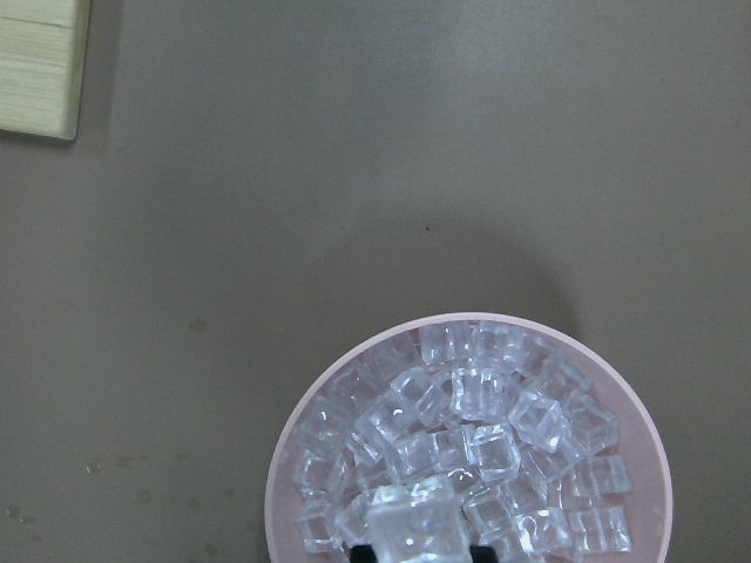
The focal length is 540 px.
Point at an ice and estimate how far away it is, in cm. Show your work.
Location: (538, 419)
Edge pixels: (514, 408), (565, 434)
Size in pixels = sqrt((565 - 514)^2 + (434 - 408)^2) = 57 px
True size: about 2.9 cm
Distance from the camera = focal length * true size / size in pixels = 540 * 2.9 / 57 = 27.5 cm
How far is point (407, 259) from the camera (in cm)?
35.0
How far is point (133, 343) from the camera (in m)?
0.356
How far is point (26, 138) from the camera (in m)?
0.344
